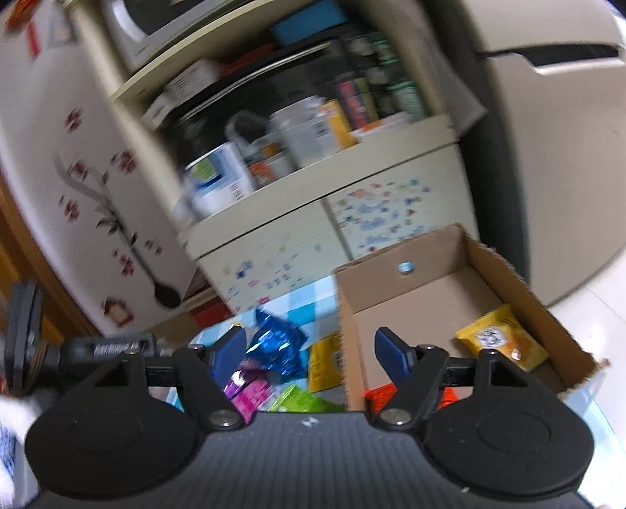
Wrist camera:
nearest pick (the point at column 455, row 38, the point at column 137, row 459) ... the point at column 137, row 459
nearest pick (the point at column 129, row 315, the point at column 303, row 248) ... the point at column 303, row 248
nearest pick (the point at column 539, row 334, the point at column 180, row 313) ... the point at column 539, row 334
